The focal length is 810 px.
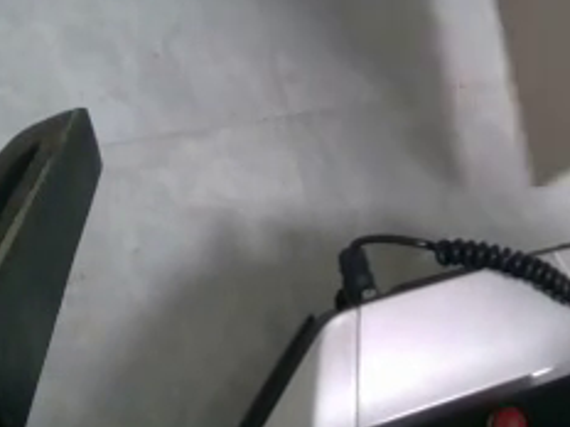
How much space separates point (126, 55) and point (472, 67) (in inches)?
16.09

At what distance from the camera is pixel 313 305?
0.84m

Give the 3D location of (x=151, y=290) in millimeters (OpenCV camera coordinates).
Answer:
(-133, 77, 823)

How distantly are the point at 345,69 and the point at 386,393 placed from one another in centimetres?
45.4

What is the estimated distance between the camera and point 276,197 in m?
0.87

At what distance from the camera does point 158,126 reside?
0.87 meters

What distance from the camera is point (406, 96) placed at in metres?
0.93

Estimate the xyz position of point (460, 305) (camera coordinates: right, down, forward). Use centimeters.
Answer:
(13.4, 7.0, 60.4)

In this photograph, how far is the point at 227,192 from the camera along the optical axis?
862 mm

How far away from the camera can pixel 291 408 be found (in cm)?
57.3

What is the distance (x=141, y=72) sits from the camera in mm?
879

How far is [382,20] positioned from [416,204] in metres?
0.23

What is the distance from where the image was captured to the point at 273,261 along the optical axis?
0.85m

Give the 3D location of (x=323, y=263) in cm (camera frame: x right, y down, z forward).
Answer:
(4.2, 5.3, 85.4)

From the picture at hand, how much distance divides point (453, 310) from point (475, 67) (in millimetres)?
447

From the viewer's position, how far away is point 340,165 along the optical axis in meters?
0.89
